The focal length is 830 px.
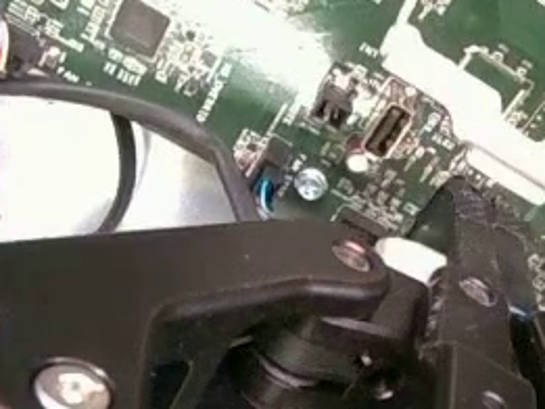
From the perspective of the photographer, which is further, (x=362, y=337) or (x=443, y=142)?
(x=443, y=142)

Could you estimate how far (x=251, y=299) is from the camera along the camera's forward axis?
0.097 m

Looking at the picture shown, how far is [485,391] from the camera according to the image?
90 millimetres

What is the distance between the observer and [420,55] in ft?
0.478

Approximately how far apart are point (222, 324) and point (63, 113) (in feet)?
0.469

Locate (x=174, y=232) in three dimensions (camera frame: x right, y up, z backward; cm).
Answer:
(-1.1, -0.4, -10.2)

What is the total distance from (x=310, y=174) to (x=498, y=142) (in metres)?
0.068

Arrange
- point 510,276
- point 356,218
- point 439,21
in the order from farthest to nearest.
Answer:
point 356,218, point 439,21, point 510,276

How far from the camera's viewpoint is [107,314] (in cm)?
8.3

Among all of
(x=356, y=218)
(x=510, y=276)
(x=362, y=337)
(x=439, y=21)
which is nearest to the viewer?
(x=362, y=337)

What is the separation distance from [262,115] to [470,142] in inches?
2.75

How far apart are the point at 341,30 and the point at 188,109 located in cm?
4.1

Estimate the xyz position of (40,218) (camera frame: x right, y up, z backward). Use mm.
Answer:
(-63, -4, -242)

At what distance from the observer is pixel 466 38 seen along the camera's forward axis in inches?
7.31

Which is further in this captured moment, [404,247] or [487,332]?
[404,247]

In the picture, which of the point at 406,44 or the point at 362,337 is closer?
the point at 362,337

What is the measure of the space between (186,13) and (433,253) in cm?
8.8

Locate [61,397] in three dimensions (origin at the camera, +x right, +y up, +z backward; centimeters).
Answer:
(-1.7, -1.6, -7.0)

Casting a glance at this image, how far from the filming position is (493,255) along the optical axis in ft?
0.450

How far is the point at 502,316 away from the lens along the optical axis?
0.388 feet

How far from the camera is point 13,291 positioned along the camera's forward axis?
0.264ft

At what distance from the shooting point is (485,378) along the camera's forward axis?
9.3 centimetres

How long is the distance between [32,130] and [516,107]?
0.408ft
